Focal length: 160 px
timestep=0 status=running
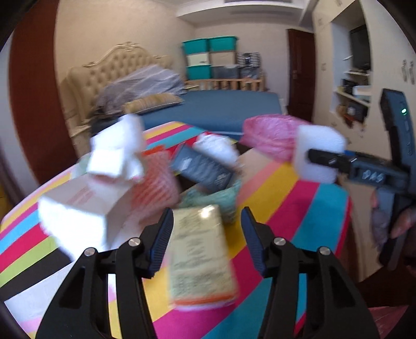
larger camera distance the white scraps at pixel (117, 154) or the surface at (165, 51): The surface at (165, 51).
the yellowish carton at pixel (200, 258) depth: 0.109 metres.
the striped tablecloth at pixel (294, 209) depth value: 0.203 metres.
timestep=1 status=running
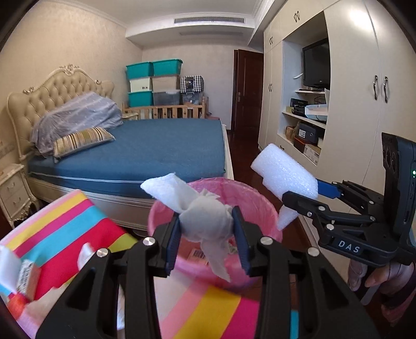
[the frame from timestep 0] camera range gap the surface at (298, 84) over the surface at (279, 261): 2.731 metres.
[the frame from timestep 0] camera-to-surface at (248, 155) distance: 0.329 metres.
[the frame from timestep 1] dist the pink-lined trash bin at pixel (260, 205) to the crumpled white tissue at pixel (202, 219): 0.241 metres.
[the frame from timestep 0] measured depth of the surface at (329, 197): 0.206 metres.
